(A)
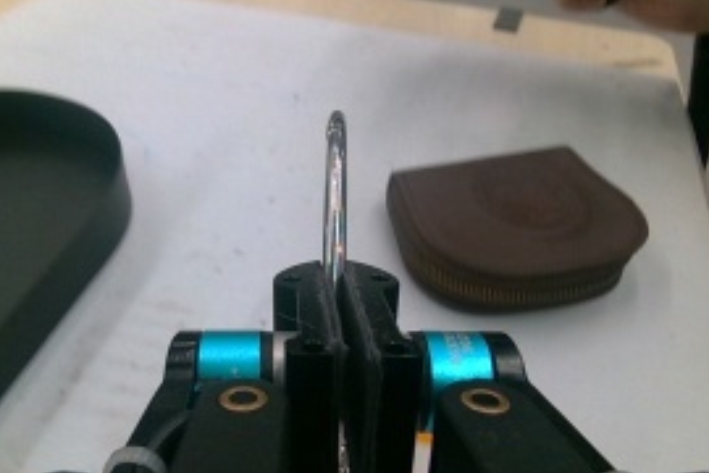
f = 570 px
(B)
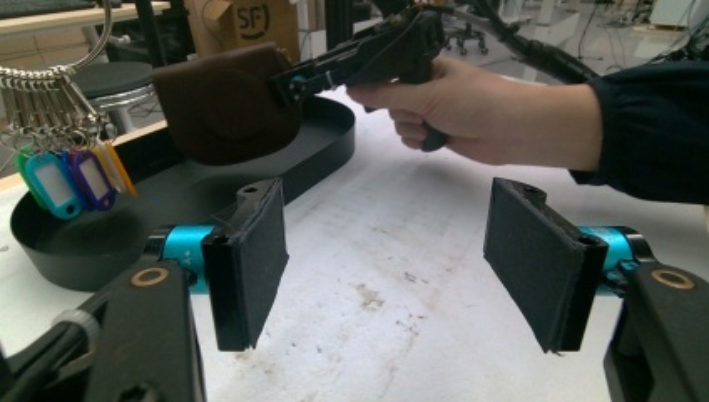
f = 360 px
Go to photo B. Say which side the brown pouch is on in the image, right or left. left
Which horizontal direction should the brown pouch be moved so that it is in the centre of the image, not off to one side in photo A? left
